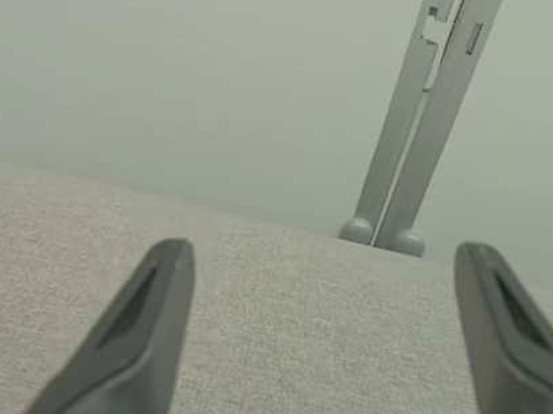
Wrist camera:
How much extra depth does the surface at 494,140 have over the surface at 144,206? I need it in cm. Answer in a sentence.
The gap is 28.5 cm.
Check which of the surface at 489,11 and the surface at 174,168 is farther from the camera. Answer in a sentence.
I think the surface at 174,168.
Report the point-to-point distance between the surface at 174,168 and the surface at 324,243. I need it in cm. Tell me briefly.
Around 35.1 cm, point to point.
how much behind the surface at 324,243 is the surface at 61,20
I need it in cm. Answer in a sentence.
The surface at 61,20 sits 23.4 cm further back.
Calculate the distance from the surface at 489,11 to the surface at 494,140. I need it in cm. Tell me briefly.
~14.7 cm
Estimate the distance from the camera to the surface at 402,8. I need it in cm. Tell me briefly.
Looks like 69.7 cm.
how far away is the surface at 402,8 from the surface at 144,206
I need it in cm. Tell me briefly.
Roughly 38.6 cm.
